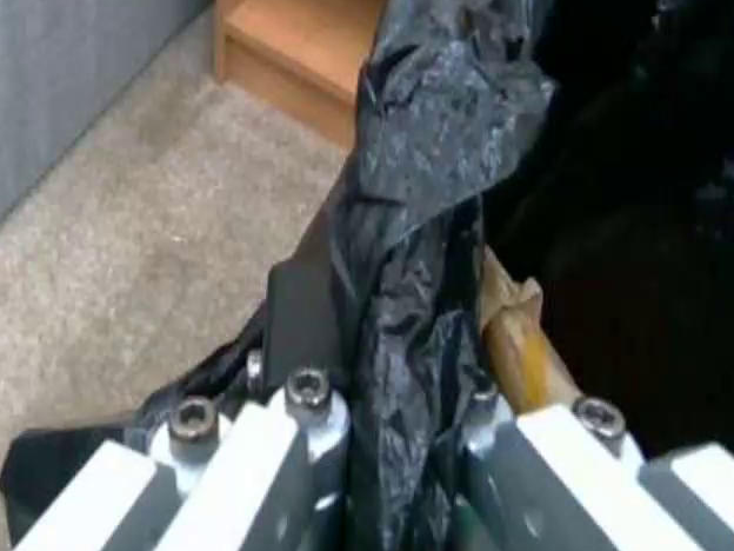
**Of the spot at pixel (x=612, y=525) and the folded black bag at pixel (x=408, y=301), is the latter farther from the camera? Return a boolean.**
true

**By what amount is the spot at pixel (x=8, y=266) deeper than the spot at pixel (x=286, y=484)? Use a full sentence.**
The front-to-back separation from the spot at pixel (x=286, y=484) back to the spot at pixel (x=8, y=266) is 39.5 cm.

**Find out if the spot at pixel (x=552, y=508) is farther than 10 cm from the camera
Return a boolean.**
false

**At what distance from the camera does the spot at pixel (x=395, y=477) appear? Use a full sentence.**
The spot at pixel (x=395, y=477) has a depth from the camera of 9.4 cm.

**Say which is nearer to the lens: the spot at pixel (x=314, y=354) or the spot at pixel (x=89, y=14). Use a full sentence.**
Of the spot at pixel (x=89, y=14) and the spot at pixel (x=314, y=354), the one nearer the lens is the spot at pixel (x=314, y=354).

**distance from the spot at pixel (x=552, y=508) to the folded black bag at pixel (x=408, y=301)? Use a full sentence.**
The segment joining the spot at pixel (x=552, y=508) and the folded black bag at pixel (x=408, y=301) has a length of 3.5 cm.

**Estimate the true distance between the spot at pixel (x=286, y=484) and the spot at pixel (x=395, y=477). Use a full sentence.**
Measured in 3D, the distance from the spot at pixel (x=286, y=484) to the spot at pixel (x=395, y=477) is 2.0 cm.

